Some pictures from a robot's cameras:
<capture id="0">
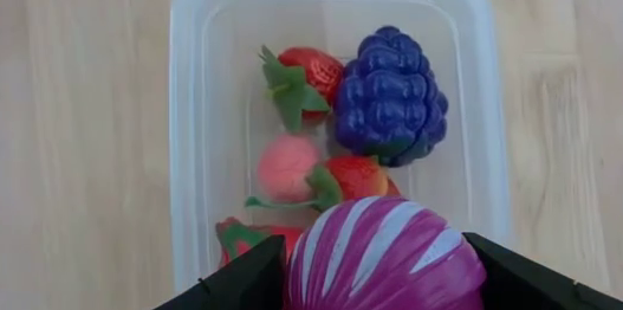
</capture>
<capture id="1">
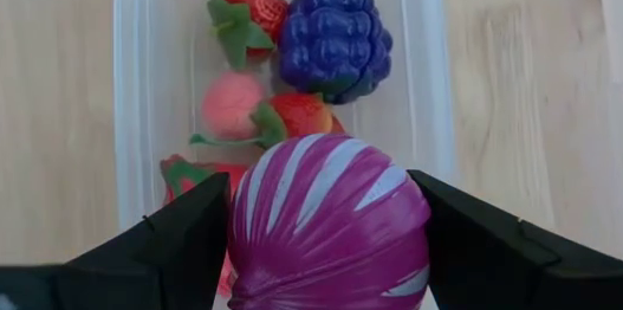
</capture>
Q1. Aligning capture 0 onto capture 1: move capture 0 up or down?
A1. up

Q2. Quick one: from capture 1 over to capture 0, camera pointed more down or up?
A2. up

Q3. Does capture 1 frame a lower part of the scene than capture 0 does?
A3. yes

